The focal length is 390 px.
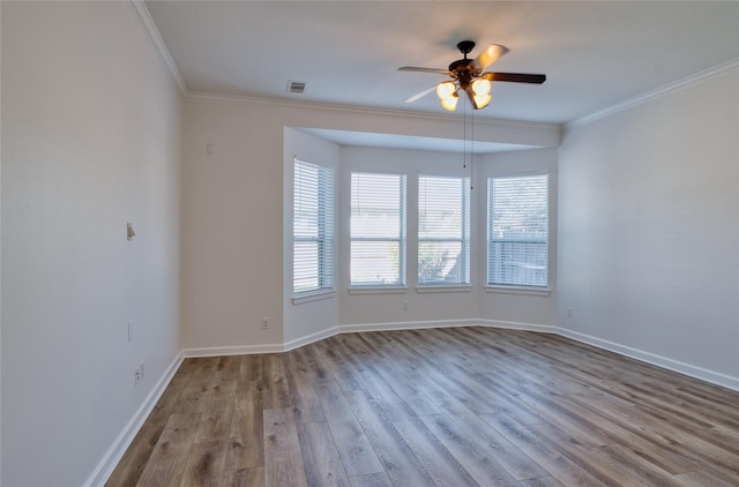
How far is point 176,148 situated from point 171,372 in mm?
2134

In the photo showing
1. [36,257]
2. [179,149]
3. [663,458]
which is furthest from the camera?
[179,149]

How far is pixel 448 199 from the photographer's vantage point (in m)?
5.83

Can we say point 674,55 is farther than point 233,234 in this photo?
No

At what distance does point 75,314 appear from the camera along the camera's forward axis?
5.82ft

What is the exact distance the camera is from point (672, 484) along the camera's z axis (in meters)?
2.08

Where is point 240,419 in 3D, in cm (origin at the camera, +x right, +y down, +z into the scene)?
(-91, 124, 278)

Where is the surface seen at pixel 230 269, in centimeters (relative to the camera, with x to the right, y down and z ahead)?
(-151, 28, 429)

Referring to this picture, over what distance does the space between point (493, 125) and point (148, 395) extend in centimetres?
479

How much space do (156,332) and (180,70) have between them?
234cm

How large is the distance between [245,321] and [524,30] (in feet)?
12.4

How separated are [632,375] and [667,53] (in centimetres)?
288

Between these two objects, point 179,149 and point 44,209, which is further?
point 179,149

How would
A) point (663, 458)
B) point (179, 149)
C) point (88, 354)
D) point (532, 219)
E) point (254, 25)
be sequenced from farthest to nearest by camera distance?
1. point (532, 219)
2. point (179, 149)
3. point (254, 25)
4. point (663, 458)
5. point (88, 354)

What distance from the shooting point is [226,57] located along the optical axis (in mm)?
3332

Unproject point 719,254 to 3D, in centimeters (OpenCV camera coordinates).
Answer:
(316, 10, 356)

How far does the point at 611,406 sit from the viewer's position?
306 cm

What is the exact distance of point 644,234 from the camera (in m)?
4.23

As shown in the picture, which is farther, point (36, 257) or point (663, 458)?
point (663, 458)

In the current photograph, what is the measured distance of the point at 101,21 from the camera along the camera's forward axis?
2029mm

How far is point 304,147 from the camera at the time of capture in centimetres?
470

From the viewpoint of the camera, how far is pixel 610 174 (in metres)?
4.62

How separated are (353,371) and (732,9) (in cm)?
397
